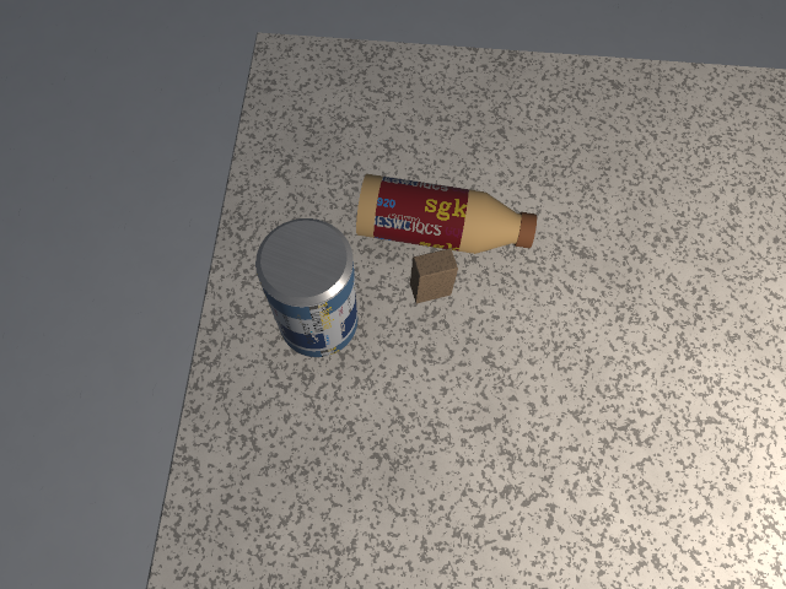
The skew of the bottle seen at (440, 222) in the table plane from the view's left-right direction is 9°.
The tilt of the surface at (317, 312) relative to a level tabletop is 90°.
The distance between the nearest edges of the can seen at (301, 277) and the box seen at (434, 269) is 2.0 inches.
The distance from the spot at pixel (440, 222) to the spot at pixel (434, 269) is 1.9 inches.
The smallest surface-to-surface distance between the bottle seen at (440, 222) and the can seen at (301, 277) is 1.8 inches.
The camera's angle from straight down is 23°.
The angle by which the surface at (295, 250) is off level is 0°.
